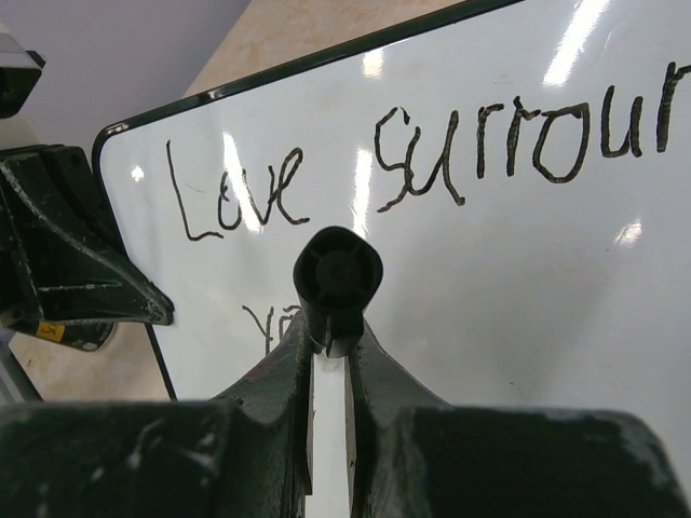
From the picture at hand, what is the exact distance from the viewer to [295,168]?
19.6 centimetres

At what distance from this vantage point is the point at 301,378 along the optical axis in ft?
0.299

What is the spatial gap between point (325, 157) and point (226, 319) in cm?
11.2

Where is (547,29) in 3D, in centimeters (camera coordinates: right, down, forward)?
(6.9, -7.9, 14.2)

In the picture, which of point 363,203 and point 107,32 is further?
point 107,32

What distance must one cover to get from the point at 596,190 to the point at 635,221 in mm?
17

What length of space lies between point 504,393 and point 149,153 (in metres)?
0.218

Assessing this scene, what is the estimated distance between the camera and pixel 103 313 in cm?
26.2

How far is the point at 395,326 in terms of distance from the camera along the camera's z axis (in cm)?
20.0

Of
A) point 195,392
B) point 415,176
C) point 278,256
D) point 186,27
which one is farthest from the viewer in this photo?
point 186,27

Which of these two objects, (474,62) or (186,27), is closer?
(474,62)

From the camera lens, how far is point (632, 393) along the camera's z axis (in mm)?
168

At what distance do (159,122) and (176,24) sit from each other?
582mm

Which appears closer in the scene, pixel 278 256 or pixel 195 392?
pixel 278 256

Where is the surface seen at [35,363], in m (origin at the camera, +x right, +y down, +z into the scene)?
(-0.405, 0.131, 0.545)

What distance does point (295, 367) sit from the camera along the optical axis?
0.310 feet

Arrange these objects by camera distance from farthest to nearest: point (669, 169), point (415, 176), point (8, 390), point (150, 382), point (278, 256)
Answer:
point (8, 390) > point (150, 382) > point (278, 256) > point (415, 176) > point (669, 169)

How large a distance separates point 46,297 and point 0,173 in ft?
0.248

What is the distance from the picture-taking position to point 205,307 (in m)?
0.245

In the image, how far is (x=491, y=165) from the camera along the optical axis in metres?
0.162

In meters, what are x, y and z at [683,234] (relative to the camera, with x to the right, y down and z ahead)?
(0.117, -0.010, 0.144)

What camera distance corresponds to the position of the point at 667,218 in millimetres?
144

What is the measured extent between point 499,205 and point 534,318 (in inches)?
1.97
